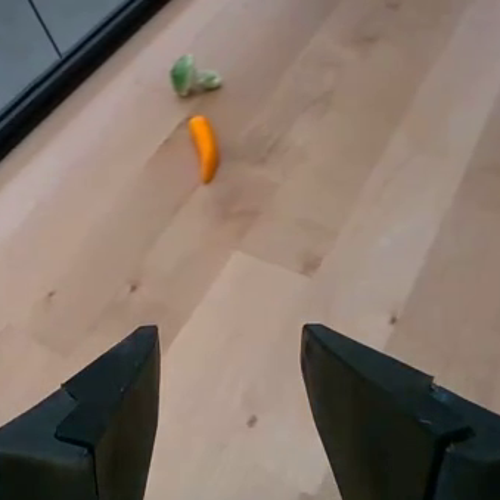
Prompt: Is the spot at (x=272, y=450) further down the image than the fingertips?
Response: Yes.

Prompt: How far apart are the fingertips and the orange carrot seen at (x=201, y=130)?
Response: Approx. 23.9 centimeters.

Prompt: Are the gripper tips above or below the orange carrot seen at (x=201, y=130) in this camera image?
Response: Below.

